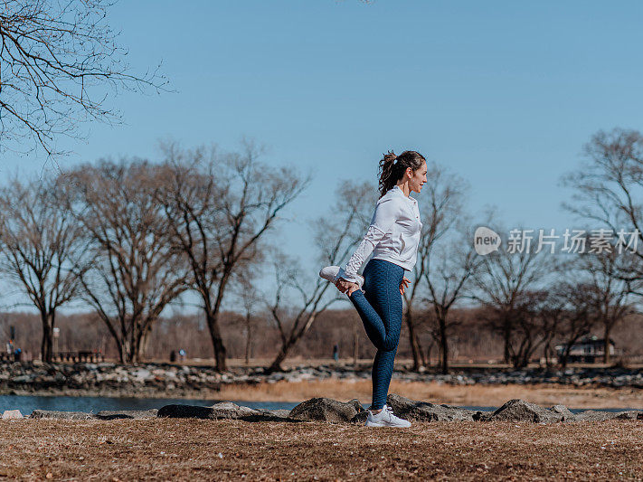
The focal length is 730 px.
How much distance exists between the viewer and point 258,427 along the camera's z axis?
6.36m

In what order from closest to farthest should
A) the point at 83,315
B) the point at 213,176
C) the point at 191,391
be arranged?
the point at 191,391 → the point at 213,176 → the point at 83,315

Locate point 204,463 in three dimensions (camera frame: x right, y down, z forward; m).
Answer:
(-0.77, 1.47, 4.81)

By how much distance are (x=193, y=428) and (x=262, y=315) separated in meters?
41.7

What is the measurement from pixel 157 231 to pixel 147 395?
11637mm

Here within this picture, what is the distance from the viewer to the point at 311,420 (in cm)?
696

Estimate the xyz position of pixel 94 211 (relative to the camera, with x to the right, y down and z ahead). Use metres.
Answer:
(-10.72, -1.41, 34.38)

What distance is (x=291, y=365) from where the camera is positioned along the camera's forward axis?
41.5 metres

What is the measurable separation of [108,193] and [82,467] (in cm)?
3114

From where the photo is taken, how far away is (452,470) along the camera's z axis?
453 cm

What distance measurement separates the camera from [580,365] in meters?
45.7

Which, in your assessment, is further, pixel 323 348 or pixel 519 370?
pixel 323 348

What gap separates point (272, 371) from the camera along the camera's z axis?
32.3 meters

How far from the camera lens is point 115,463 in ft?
15.9

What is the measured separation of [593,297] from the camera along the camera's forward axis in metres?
38.7

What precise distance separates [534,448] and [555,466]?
1.96 ft

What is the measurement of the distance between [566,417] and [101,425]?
16.0 ft

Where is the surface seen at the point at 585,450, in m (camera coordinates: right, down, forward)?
(1.93, 1.53, 5.36)

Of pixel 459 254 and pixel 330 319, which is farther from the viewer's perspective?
pixel 330 319

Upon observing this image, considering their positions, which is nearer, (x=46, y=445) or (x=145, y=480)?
(x=145, y=480)

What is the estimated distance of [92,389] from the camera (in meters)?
26.4

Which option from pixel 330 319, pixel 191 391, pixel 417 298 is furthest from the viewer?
pixel 330 319

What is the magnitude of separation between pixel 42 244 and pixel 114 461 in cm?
3416
